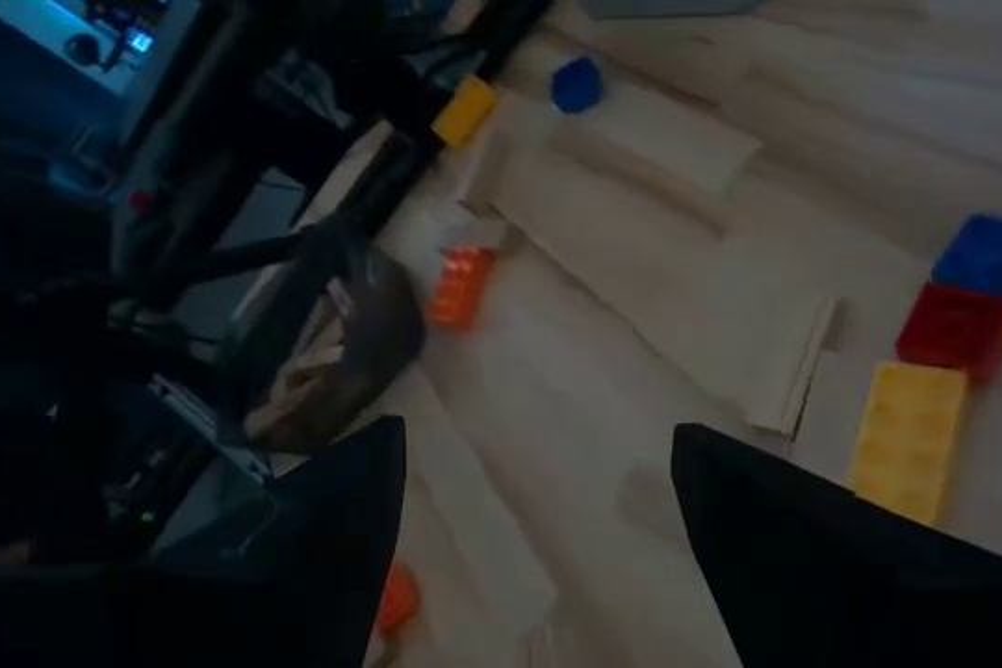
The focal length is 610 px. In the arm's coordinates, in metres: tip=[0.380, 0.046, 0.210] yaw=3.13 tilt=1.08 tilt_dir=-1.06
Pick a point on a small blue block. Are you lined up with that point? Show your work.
Small blue block: pixel (1001, 258)
Where the gripper would land, going straight down: (872, 570)
Offset right in the picture ≈ 0.082 m
Offset up in the picture ≈ 0.109 m
Picture right, in the arm's axes = (cos(yaw), sin(yaw)) = (cos(3.13), sin(3.13)) = (-1.000, 0.012)
Picture up, in the arm's axes = (-sin(yaw), cos(yaw)) = (-0.012, -1.000)
Move = offset right * picture right + offset up * picture up = 0.082 * (-1.000, 0.012) + 0.109 * (-0.012, -1.000) = (-0.083, -0.108) m
New position = tip + move = (0.380, 0.046) + (-0.083, -0.108) = (0.297, -0.062) m
Length of the move = sqrt((-0.083)^2 + (-0.108)^2) = 0.136 m
Lined up (within 0.02 m)? 0.136 >= 0.02, so no
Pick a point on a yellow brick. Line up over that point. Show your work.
Yellow brick: pixel (912, 425)
Where the gripper would land, going straight down: (872, 570)
Offset right in the picture ≈ 0.032 m
Offset up in the picture ≈ 0.049 m
Picture right, in the arm's axes = (cos(yaw), sin(yaw)) = (cos(3.13), sin(3.13)) = (-1.000, 0.012)
Picture up, in the arm's axes = (-sin(yaw), cos(yaw)) = (-0.012, -1.000)
Move = offset right * picture right + offset up * picture up = 0.032 * (-1.000, 0.012) + 0.049 * (-0.012, -1.000) = (-0.033, -0.049) m
New position = tip + move = (0.380, 0.046) + (-0.033, -0.049) = (0.347, -0.003) m
Length of the move = sqrt((-0.033)^2 + (-0.049)^2) = 0.059 m
Already lined up (within 0.02 m)? 0.059 >= 0.02, so no
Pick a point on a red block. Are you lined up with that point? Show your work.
Red block: pixel (960, 331)
Where the gripper would land, going straight down: (872, 570)
Offset right in the picture ≈ 0.059 m
Offset up in the picture ≈ 0.083 m
Picture right, in the arm's axes = (cos(yaw), sin(yaw)) = (cos(3.13), sin(3.13)) = (-1.000, 0.012)
Picture up, in the arm's axes = (-sin(yaw), cos(yaw)) = (-0.012, -1.000)
Move = offset right * picture right + offset up * picture up = 0.059 * (-1.000, 0.012) + 0.083 * (-0.012, -1.000) = (-0.060, -0.082) m
New position = tip + move = (0.380, 0.046) + (-0.060, -0.082) = (0.320, -0.036) m
Length of the move = sqrt((-0.060)^2 + (-0.082)^2) = 0.102 m
Lined up (within 0.02 m)? 0.102 >= 0.02, so no
